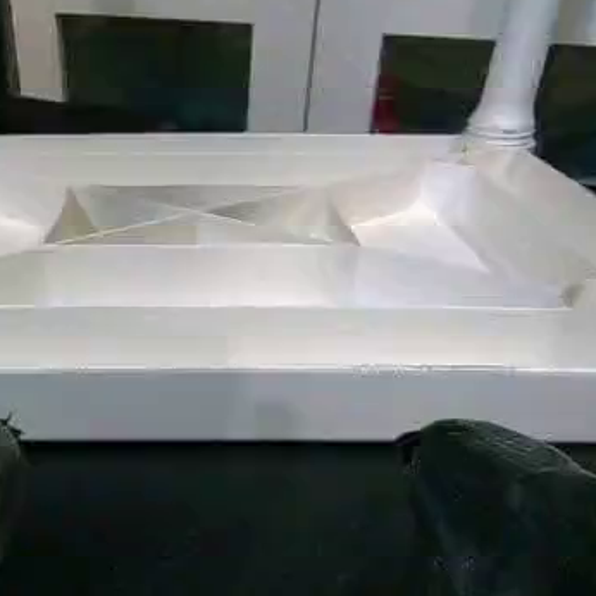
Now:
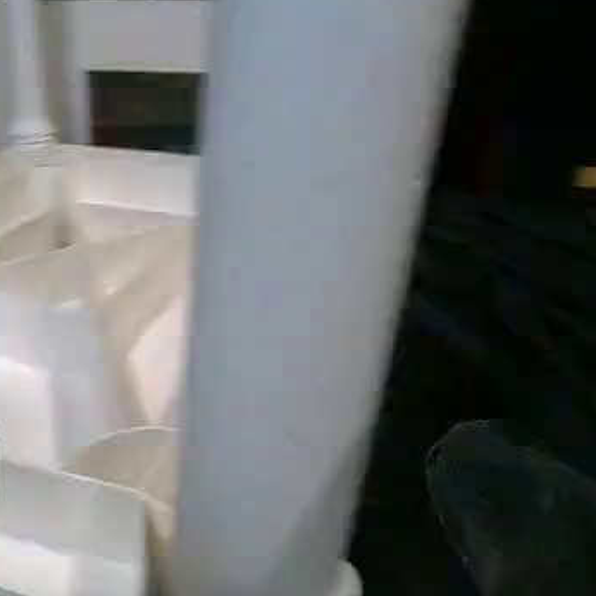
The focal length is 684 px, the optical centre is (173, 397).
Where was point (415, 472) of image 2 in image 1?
out of view
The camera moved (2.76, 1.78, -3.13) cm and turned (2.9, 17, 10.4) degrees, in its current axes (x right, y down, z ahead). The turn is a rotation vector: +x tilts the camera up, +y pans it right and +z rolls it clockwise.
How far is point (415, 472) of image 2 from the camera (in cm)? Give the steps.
In image 1: out of view, so can't triangulate
Depth ≈ 29.6 cm
